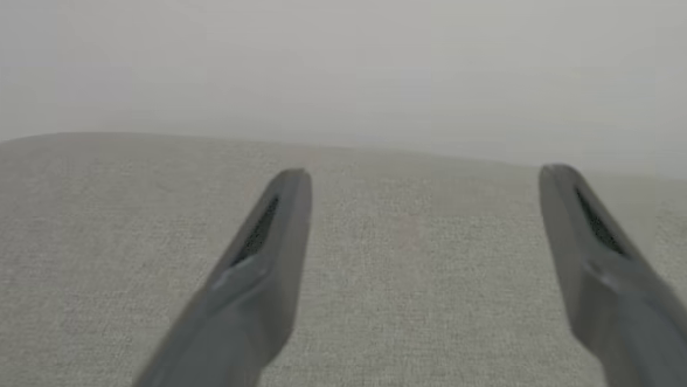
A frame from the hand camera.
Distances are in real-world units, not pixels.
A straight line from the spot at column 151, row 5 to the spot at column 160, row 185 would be 259 mm long.
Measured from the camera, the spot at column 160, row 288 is 337 mm away.
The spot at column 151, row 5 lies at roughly 599 mm from the camera.
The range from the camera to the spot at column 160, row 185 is 431 mm.
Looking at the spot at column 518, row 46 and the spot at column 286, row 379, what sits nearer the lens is the spot at column 286, row 379.
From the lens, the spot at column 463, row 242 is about 369 mm away.
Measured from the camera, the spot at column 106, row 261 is 360 mm away.
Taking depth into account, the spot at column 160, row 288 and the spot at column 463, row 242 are 176 mm apart.
